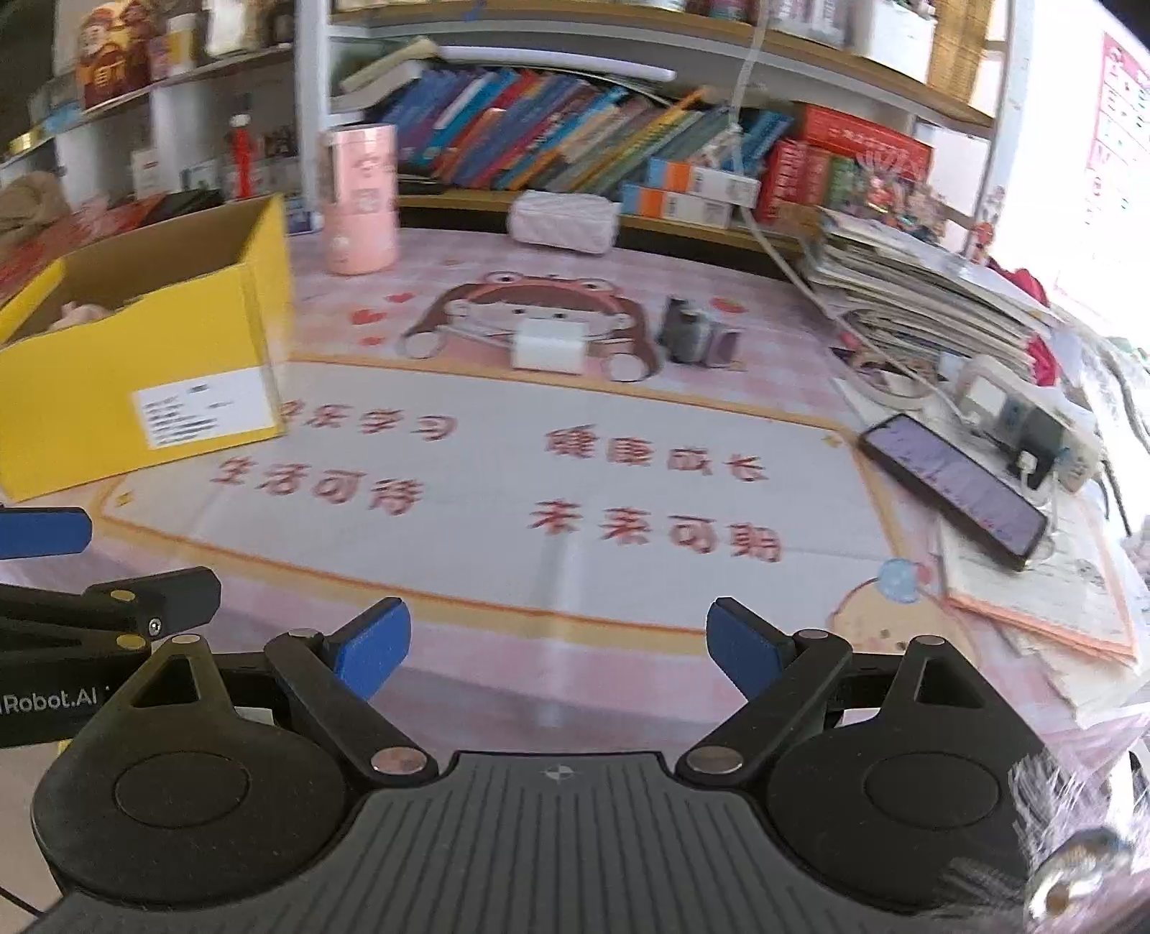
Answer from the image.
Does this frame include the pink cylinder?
Yes.
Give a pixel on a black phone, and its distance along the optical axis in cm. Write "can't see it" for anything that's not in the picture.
<956, 481>, 30.3 cm
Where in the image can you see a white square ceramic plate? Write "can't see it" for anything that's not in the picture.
can't see it
